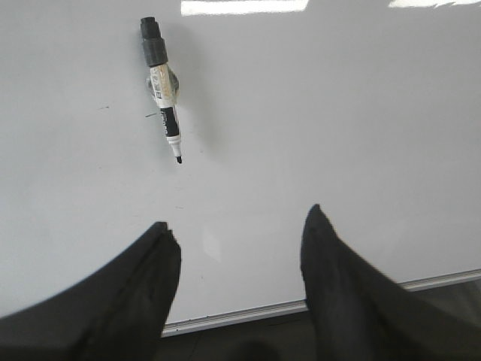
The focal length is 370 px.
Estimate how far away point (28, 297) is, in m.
0.41
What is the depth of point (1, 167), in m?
0.36
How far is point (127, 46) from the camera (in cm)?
34.8
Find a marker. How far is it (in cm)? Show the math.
Pixel: (164, 82)
Endpoints: (150, 17), (180, 163)
Size in pixels = √((180 − 150)² + (163 − 17)²) = 149 px
Actual size ≈ 13.6 cm
Depth = focal length × actual size ÷ size in pixels = 370 × 13.6 ÷ 149 = 33.8 cm
